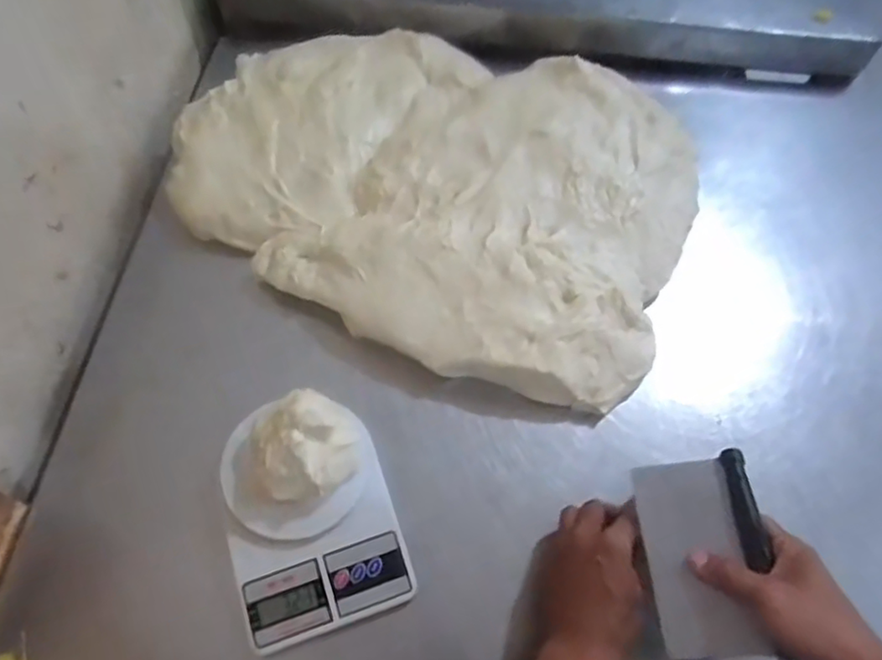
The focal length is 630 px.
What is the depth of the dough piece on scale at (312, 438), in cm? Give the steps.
Endpoints: (304, 388), (304, 499)
True size ~ 9.7 cm
Apparent size = 499 - 388 = 111 px
Depth = focal length * true size / apparent size = 630 * 9.7 / 111 = 55.1 cm
